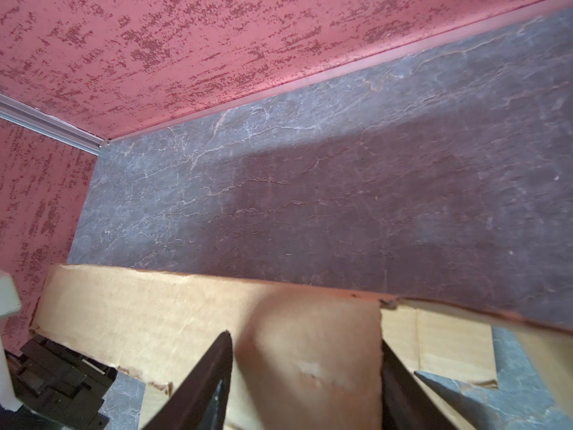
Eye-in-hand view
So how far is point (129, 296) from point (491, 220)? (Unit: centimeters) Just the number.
26.5
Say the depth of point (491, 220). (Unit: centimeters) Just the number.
19.1
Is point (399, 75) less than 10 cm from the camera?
Nope
